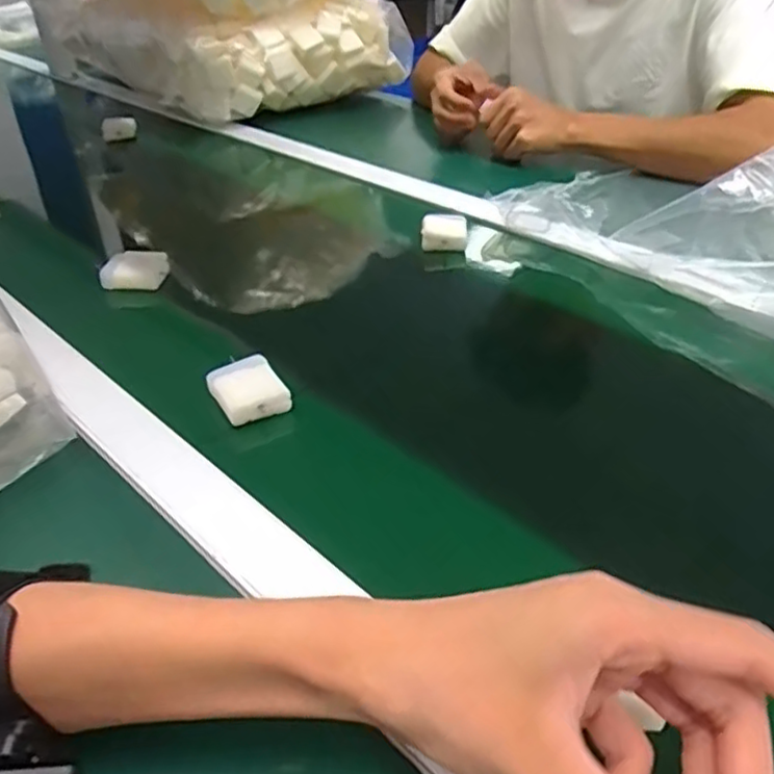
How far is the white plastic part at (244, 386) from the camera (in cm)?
46.3
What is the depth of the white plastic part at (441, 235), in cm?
67.4
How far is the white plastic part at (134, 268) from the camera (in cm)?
61.2
